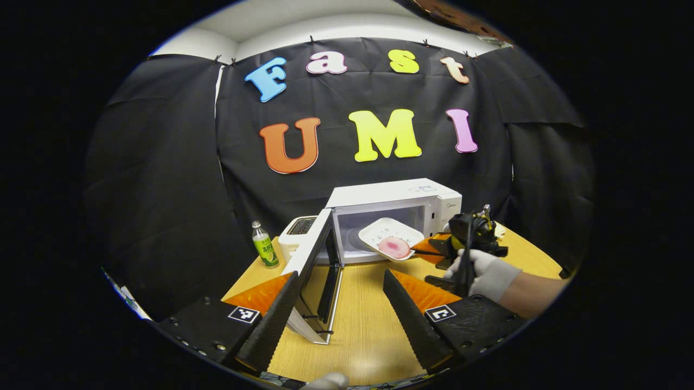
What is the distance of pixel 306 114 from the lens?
75.1 centimetres

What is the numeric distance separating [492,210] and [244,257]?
157.7 cm

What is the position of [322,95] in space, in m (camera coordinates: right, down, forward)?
(-0.118, -0.589, 0.733)

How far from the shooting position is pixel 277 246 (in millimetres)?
714

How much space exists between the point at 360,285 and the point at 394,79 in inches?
42.47

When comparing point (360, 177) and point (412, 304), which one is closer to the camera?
point (412, 304)

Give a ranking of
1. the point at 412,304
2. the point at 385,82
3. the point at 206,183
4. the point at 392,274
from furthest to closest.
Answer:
the point at 385,82 → the point at 206,183 → the point at 392,274 → the point at 412,304

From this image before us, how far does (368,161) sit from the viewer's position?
0.825m

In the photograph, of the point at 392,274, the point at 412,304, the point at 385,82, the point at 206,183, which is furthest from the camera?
the point at 385,82

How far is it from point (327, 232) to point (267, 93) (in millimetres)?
863

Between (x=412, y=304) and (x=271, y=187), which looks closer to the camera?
(x=412, y=304)

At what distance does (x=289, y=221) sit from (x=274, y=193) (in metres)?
0.175

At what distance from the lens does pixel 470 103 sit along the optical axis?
68.4cm

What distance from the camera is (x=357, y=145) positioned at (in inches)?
31.69

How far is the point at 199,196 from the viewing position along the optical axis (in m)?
0.602

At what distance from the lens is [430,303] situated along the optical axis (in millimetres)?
82

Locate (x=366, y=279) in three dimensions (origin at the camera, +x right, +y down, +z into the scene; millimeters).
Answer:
(60, 273, 454)

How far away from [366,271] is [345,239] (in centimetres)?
15.5

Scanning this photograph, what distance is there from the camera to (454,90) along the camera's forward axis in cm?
69.2

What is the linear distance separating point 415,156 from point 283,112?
2.347ft

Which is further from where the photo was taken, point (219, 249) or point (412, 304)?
point (219, 249)

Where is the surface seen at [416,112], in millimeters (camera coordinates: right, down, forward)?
(369, -509, 760)

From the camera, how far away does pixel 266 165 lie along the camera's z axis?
2.549ft
